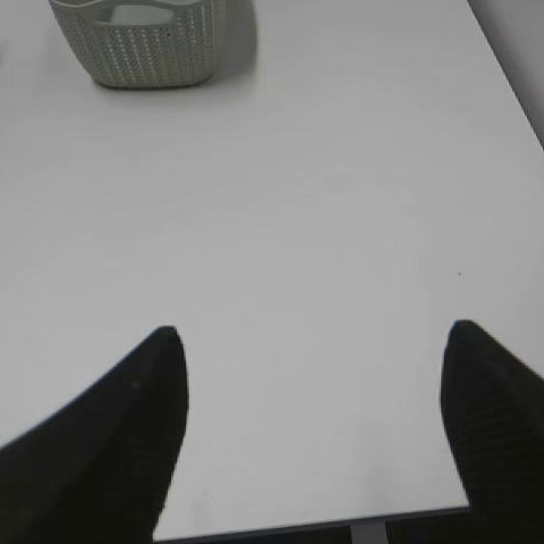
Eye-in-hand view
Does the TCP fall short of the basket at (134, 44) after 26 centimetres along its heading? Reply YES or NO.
YES
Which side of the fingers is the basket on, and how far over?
About 15.0 centimetres to the left.
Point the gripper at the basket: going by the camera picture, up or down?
Move the hand up.
